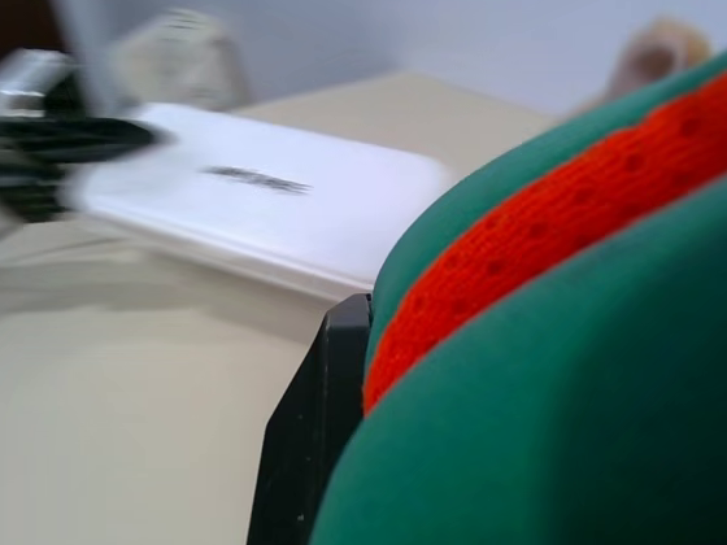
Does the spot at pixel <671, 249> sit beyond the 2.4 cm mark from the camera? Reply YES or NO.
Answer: YES
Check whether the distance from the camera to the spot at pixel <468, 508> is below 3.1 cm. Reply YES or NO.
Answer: NO
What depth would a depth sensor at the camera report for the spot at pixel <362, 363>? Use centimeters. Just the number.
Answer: 7.2
